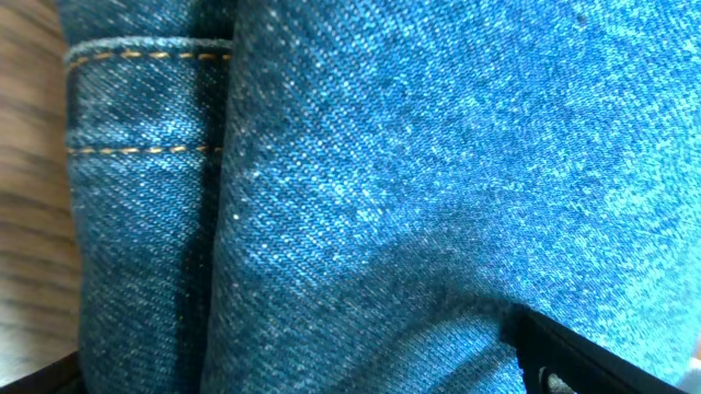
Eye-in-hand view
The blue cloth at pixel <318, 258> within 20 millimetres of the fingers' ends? no
